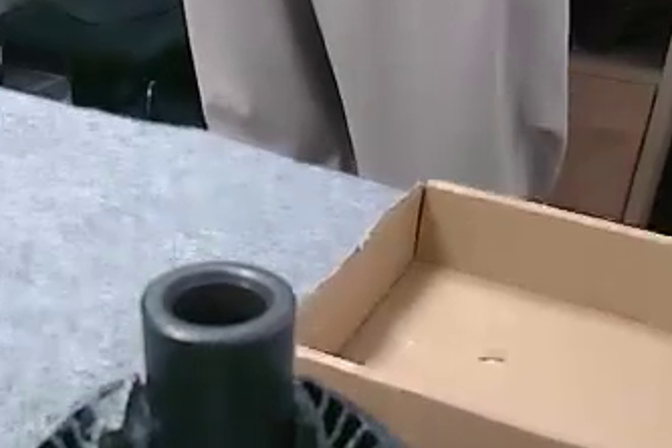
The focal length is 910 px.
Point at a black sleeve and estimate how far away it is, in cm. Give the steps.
Pixel: (222, 402)
Edge pixels: (124, 425), (296, 401)
Size in pixels = √((296 − 124)² + (425 − 401)²) = 174 px
Actual size ≈ 2.3 cm
Depth = focal length × actual size ÷ size in pixels = 910 × 2.3 ÷ 174 = 12.0 cm
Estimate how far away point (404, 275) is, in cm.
42.7
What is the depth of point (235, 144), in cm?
54.8
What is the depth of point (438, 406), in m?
0.287
